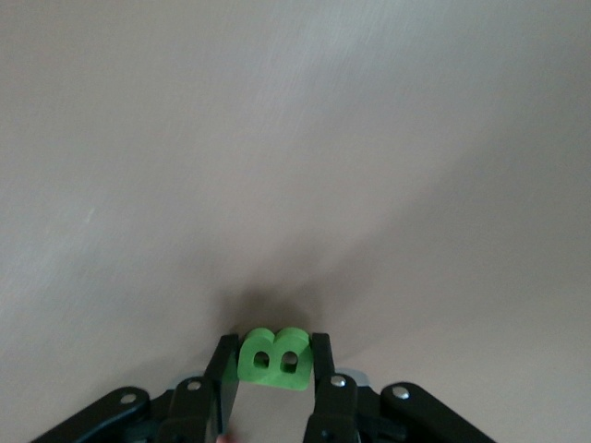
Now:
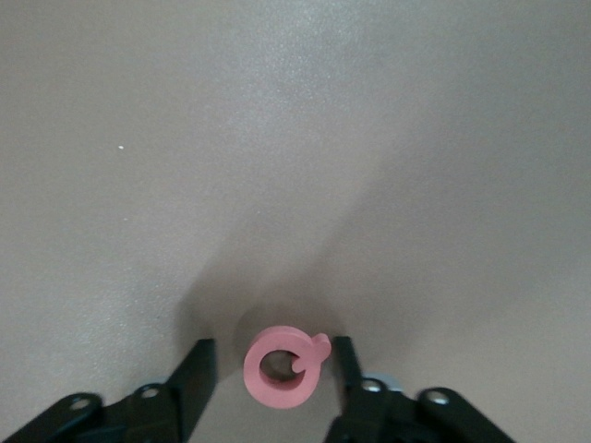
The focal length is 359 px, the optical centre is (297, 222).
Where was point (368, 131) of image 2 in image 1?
[327, 279]
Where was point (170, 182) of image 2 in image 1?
[129, 267]
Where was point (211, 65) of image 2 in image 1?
[204, 175]
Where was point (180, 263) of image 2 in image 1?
[116, 341]
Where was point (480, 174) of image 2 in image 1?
[410, 344]
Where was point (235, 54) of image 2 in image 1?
[229, 172]
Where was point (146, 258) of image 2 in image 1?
[84, 328]
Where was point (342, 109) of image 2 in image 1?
[310, 253]
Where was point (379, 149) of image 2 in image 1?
[331, 298]
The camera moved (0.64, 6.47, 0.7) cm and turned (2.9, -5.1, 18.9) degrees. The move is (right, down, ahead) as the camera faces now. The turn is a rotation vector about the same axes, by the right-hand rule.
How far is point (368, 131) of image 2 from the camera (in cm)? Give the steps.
Match in image 1: (327, 279)
Lens distortion: small
Corrected for the turn = (327, 279) rotated by (-2.9, 5.1, -18.9) degrees = (380, 280)
Shift in y = 280 - 131 = 149 px
Pixels from centre = 280 - 222 = 58 px
Depth = (focal length · move down - pixels from centre · move ahead) / shift = (359 · 6.47 - 58 · 0.7) / 149 = (2322.73 - 40.6) / 149 = 2282.13 / 149 = 15.3 cm
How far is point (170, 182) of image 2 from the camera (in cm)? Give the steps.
Match in image 1: (129, 267)
Lens distortion: small
Corrected for the turn = (129, 267) rotated by (-2.9, 5.1, -18.9) degrees = (190, 329)
Shift in y = 329 - 182 = 147 px
Pixels from centre = 329 - 222 = 107 px
Depth = (focal length · move down - pixels from centre · move ahead) / shift = (359 · 6.47 - 107 · 0.7) / 147 = (2322.73 - 74.9) / 147 = 2247.83 / 147 = 15.3 cm
